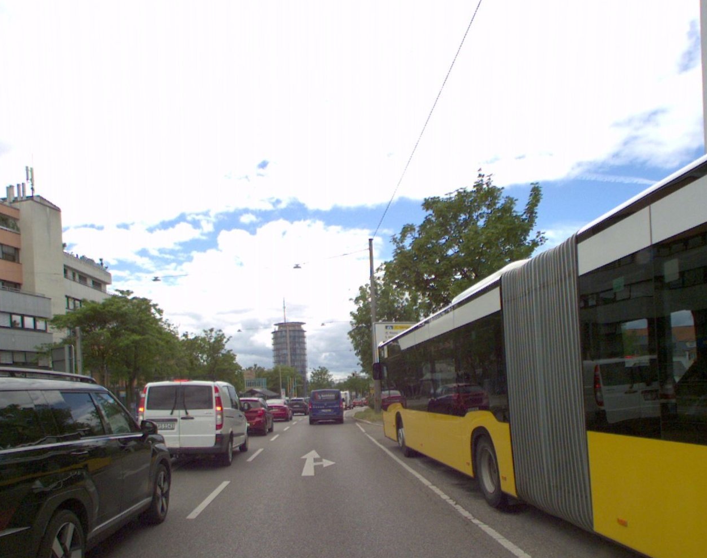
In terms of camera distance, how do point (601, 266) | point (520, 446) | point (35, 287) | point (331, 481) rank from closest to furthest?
point (601, 266), point (520, 446), point (331, 481), point (35, 287)

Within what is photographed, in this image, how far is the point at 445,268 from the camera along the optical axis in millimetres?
15983

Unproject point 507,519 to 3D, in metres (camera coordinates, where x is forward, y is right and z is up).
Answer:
(6.10, 1.79, -2.75)

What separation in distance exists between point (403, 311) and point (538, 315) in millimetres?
30143

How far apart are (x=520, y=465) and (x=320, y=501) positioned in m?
3.01

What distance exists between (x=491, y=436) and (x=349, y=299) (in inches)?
1235

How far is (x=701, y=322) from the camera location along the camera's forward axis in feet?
21.9

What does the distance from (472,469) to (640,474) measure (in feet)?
12.9

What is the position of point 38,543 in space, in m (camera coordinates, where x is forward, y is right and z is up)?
(3.21, -2.07, -1.69)

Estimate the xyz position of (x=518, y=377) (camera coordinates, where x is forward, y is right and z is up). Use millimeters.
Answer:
(5963, 1754, -1062)

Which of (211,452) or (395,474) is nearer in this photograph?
(395,474)

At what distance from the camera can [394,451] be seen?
1369 centimetres

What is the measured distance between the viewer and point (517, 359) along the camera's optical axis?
6024 millimetres

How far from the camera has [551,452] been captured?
5.27 m

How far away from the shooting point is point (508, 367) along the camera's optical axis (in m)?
6.25

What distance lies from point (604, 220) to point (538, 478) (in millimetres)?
2666

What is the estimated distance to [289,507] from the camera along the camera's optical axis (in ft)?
23.1

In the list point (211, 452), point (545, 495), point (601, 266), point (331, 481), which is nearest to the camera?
point (601, 266)

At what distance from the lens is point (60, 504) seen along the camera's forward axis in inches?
139

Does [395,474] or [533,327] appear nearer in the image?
[533,327]

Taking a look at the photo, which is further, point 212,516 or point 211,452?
point 211,452

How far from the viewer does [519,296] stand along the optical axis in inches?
238

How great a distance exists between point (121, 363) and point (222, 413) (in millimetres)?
49399
